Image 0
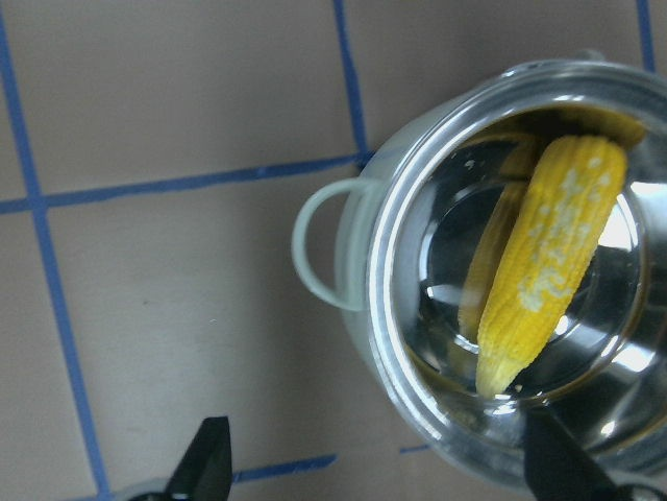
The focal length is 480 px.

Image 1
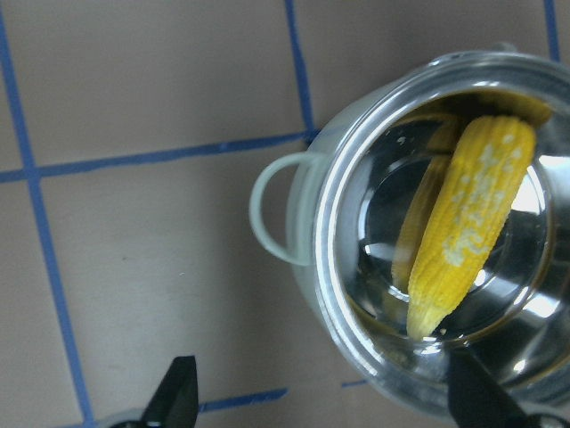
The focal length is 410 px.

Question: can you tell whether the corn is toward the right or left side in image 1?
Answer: right

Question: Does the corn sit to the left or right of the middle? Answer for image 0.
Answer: right

